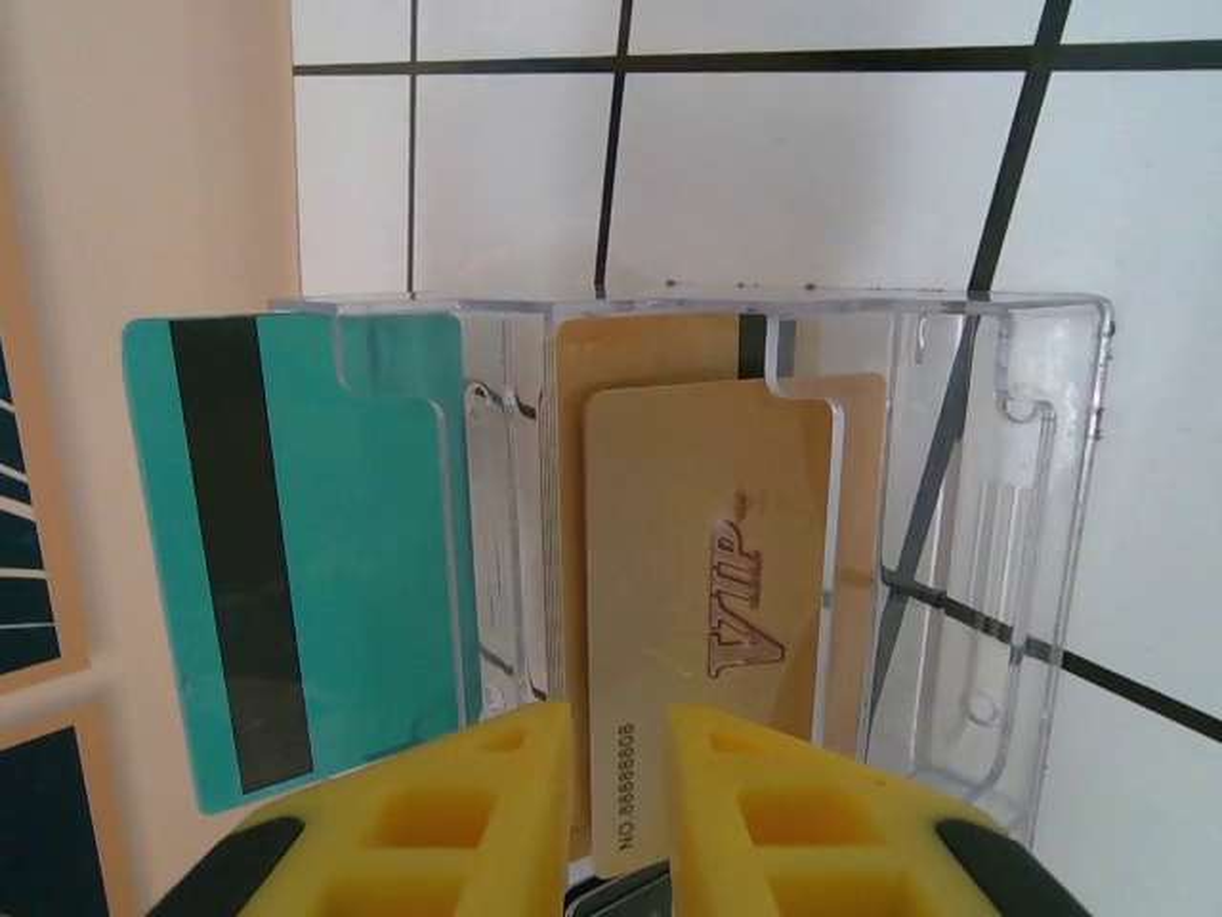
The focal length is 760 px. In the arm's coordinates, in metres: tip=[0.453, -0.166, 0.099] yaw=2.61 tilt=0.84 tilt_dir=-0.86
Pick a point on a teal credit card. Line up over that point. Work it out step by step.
Teal credit card: pixel (302, 438)
Spot straight below the gripper: (870, 601)
Error right in the image ≈ -0.063 m
Error up in the image ≈ 0.032 m
Image right, in the arm's axes = (cos(yaw), sin(yaw)) = (cos(2.61), sin(2.61)) = (-0.862, 0.507)
Image up, in the arm's axes = (-sin(yaw), cos(yaw)) = (-0.507, -0.862)
Move = error right × image right + error up × image up = -0.063 × (-0.862, 0.507) + 0.032 × (-0.507, -0.862) = (0.038, -0.060) m
Goal = tip + move = (0.453, -0.166) + (0.038, -0.060) = (0.491, -0.226) m
Length of the move = √(0.038² + (-0.060)²) = 0.071 m
Already lined up (within 0.02 m)? 0.071 ≥ 0.02, so no
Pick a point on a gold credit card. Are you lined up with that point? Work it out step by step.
Gold credit card: pixel (711, 472)
Spot straight below the gripper: (870, 601)
Error right in the image ≈ -0.013 m
Error up in the image ≈ 0.027 m
Image right, in the arm's axes = (cos(yaw), sin(yaw)) = (cos(2.61), sin(2.61)) = (-0.862, 0.507)
Image up, in the arm's axes = (-sin(yaw), cos(yaw)) = (-0.507, -0.862)
Move = error right × image right + error up × image up = -0.013 × (-0.862, 0.507) + 0.027 × (-0.507, -0.862) = (-0.002, -0.030) m
Goal = tip + move = (0.453, -0.166) + (-0.002, -0.030) = (0.451, -0.196) m
Length of the move = √((-0.002)² + (-0.030)²) = 0.030 m
Lined up (within 0.02 m)? 0.030 ≥ 0.02, so no
